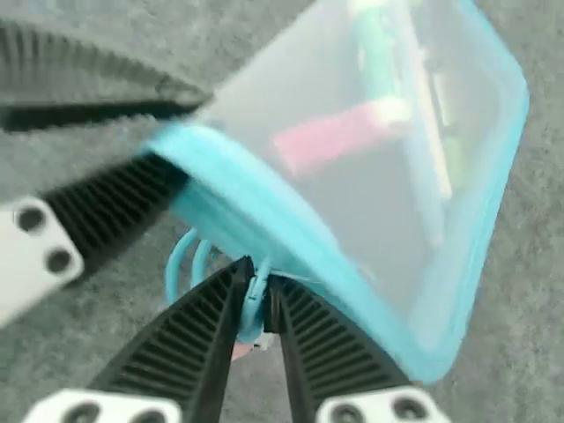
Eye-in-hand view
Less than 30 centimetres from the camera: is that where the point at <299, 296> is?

yes

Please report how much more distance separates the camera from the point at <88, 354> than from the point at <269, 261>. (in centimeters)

Around 5.7 centimetres deeper.

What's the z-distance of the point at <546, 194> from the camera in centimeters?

Approximately 26.0 centimetres.

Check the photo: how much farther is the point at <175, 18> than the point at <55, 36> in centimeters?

Close to 10.4 centimetres.

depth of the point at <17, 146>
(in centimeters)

Roughly 20.2 centimetres from the viewpoint.

